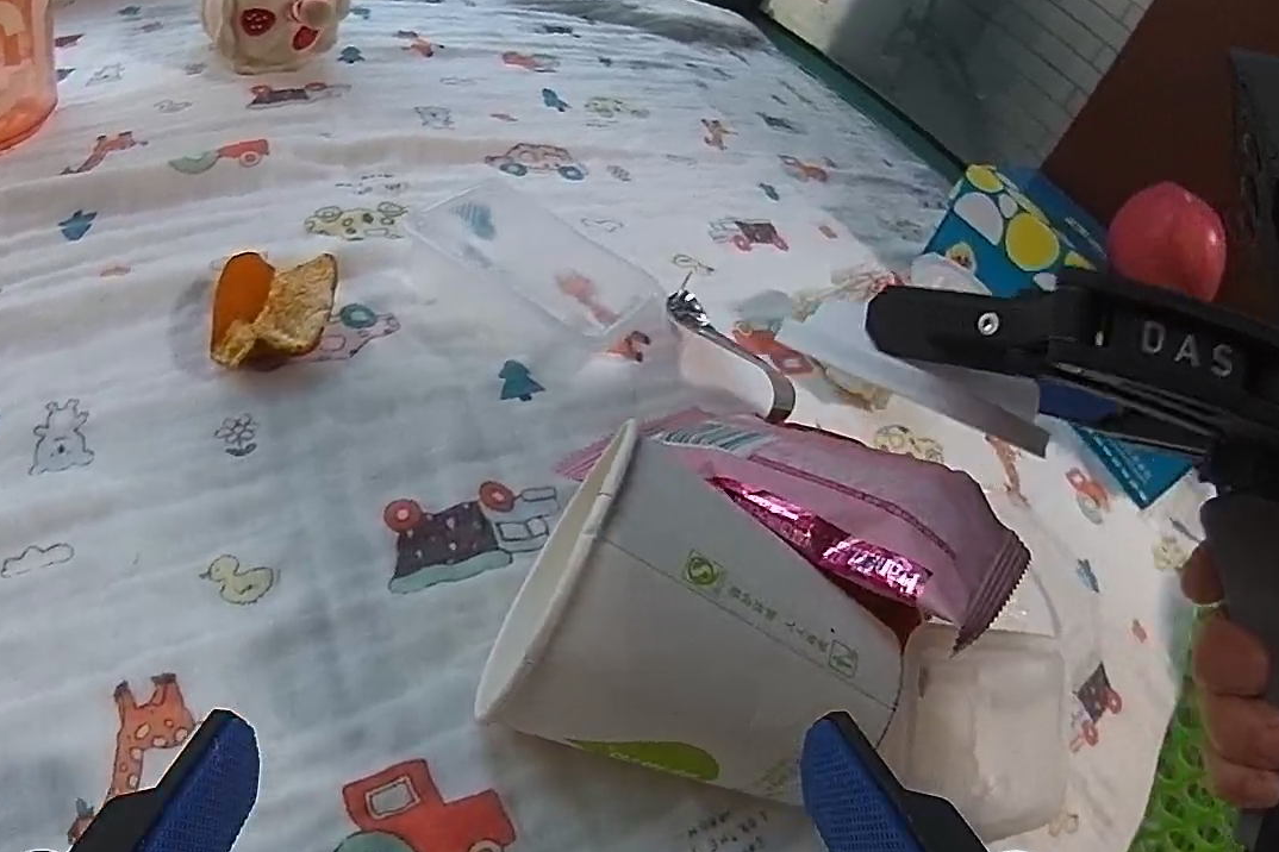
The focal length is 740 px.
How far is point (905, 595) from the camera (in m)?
0.15
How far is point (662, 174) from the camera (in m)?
0.37
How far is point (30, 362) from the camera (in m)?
0.19
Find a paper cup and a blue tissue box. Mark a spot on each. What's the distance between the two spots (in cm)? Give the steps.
Paper cup: at (667, 633), depth ≈ 14.0 cm
Blue tissue box: at (1004, 225), depth ≈ 34.0 cm
Difference in the image plane ≈ 31.7 cm
Depth difference = 34.0 - 14.0 = 20.0 cm
Total distance = sqrt(difference in the image plane^2 + depth difference^2) = sqrt(31.7^2 + 20.0^2) = 37.5 cm
